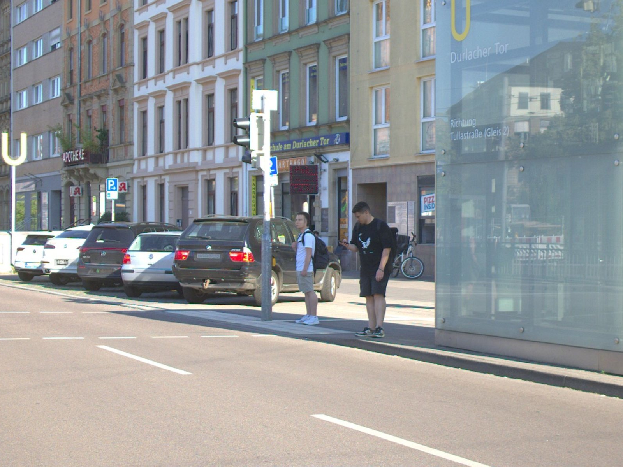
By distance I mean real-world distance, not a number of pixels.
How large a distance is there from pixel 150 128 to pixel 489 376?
51217 mm

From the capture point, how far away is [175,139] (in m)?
61.2

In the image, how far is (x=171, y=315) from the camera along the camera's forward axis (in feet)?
72.6

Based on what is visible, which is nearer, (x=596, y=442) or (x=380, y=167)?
(x=596, y=442)

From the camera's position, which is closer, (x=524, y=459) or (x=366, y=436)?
(x=524, y=459)

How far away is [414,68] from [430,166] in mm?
3034

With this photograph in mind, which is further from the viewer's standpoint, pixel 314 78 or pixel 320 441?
pixel 314 78

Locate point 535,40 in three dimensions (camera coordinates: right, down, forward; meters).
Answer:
(2.33, -2.00, 13.90)

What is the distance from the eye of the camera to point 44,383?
12.2m

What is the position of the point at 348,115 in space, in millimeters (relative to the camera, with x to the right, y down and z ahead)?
(1222, -3901, 44495)

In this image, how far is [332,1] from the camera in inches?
1779

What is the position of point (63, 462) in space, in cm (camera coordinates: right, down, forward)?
(-153, 140, 825)

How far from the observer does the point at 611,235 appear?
12.8m

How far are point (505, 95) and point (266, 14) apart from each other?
37253 mm

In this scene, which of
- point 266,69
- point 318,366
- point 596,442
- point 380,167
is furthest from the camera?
point 266,69

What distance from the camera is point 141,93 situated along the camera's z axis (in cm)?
6451

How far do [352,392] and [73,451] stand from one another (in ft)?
12.8

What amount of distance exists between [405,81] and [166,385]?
28905 millimetres

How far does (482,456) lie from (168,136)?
174ft

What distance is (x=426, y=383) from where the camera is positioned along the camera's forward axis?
12812 mm

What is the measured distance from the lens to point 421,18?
1546 inches

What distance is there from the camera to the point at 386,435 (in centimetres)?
968

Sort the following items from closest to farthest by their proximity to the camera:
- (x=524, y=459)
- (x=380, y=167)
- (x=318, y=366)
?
(x=524, y=459), (x=318, y=366), (x=380, y=167)
